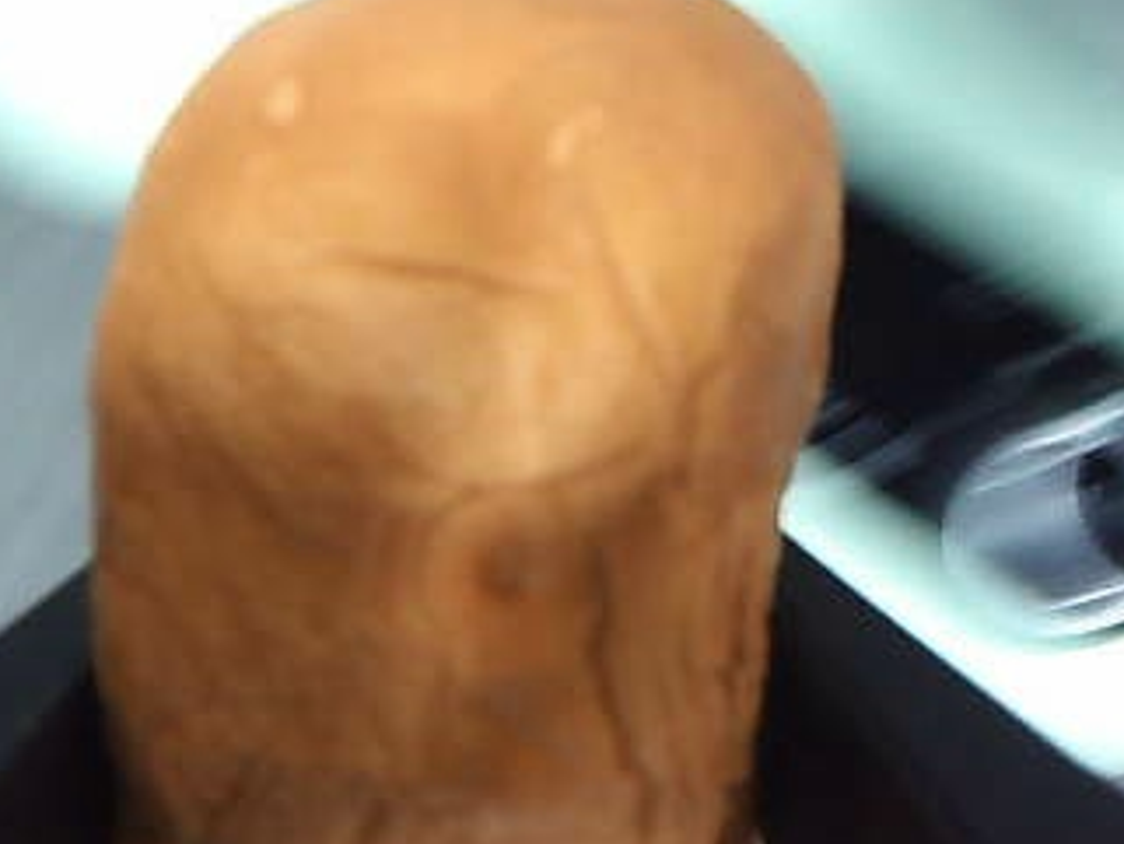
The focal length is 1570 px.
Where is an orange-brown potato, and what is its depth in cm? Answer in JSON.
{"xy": [470, 299], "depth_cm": 8.6}
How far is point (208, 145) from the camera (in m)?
0.095
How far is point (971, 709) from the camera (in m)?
0.093
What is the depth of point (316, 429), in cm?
8.9
